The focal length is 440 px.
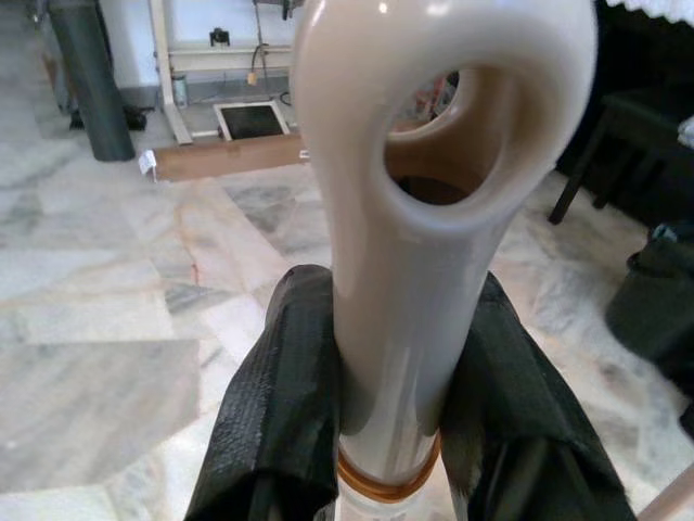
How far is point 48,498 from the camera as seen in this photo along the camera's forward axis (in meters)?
0.740

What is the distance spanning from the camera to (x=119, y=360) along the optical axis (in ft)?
3.049

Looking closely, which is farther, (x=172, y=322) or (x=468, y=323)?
(x=172, y=322)

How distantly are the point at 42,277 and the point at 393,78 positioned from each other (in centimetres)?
126.7

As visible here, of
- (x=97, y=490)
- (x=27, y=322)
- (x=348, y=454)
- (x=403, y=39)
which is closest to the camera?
(x=403, y=39)

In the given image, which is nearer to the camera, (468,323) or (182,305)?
(468,323)

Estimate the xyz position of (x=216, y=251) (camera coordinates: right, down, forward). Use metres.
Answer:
(-0.371, -0.021, 1.211)

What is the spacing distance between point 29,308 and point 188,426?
48.6cm

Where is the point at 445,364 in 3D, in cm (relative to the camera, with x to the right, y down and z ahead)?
(1.4, 1.6, 6.6)

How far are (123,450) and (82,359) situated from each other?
23.3 cm

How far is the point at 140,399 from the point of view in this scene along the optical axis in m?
0.875

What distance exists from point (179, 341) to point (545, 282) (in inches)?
39.41

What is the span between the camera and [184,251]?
3.924 ft

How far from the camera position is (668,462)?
2.960 feet

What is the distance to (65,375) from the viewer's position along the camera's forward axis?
0.892 metres

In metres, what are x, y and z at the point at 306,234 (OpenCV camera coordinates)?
(-0.134, -0.070, 1.305)

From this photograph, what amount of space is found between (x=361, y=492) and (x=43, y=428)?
96.5cm

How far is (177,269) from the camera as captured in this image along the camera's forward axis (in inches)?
44.91

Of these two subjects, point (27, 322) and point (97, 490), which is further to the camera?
point (27, 322)

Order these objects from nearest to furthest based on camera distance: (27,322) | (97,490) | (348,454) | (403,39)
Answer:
(403,39) → (348,454) → (97,490) → (27,322)

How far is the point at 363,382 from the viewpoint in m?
0.068

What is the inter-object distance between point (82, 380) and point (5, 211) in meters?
0.662

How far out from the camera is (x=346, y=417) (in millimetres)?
77
